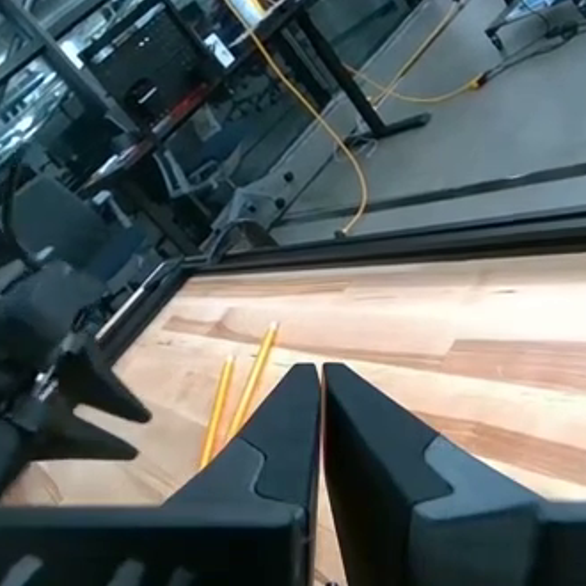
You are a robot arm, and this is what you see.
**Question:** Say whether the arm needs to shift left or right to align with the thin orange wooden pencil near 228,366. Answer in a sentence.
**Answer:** The thin orange wooden pencil near 228,366 lies to the gripper's left.

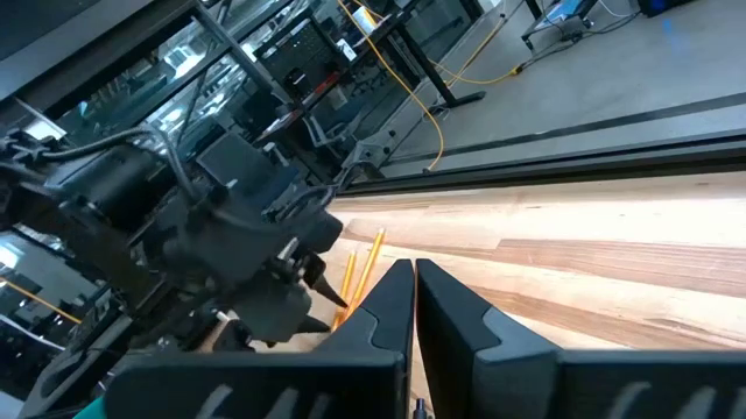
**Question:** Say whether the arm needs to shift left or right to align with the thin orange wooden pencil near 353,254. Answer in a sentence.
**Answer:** The thin orange wooden pencil near 353,254 lies to the gripper's left.

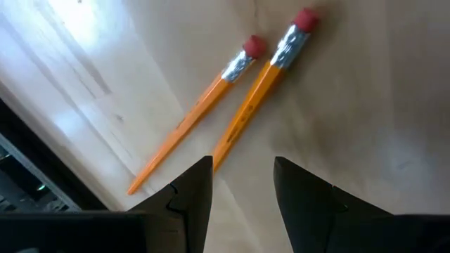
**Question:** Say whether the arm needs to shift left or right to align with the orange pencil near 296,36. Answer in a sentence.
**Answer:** The orange pencil near 296,36 lies to the gripper's right.

